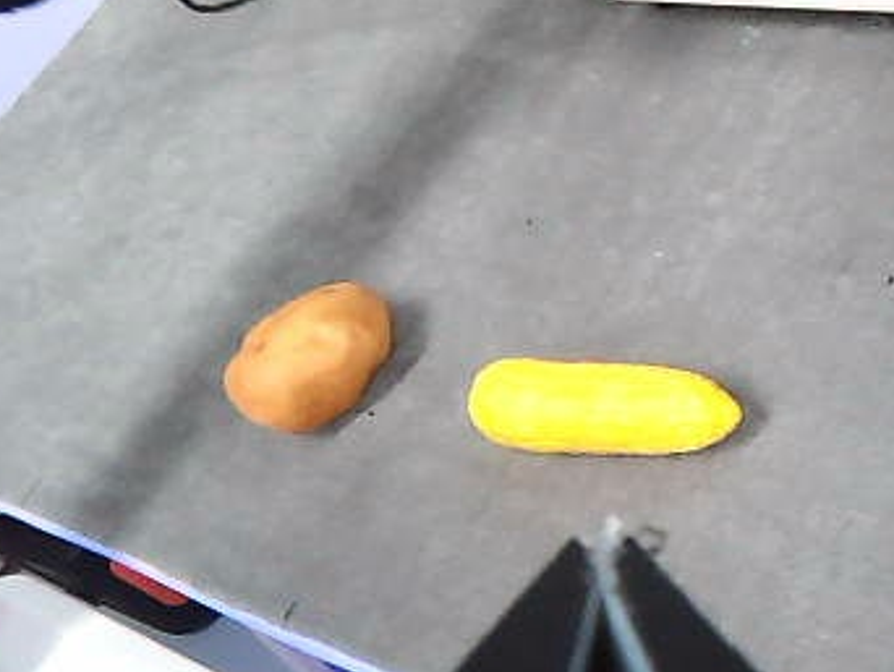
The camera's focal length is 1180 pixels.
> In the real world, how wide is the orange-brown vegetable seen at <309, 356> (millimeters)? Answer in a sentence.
In reality, the orange-brown vegetable seen at <309, 356> is 63 millimetres wide.
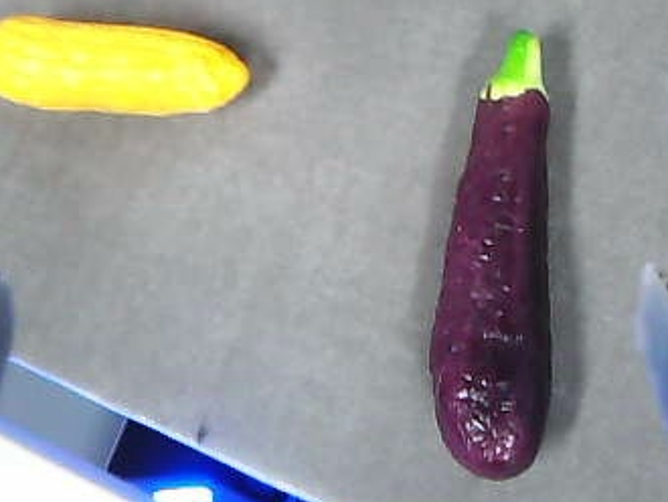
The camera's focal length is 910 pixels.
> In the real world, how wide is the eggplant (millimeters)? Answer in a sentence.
In reality, the eggplant is 38 millimetres wide.
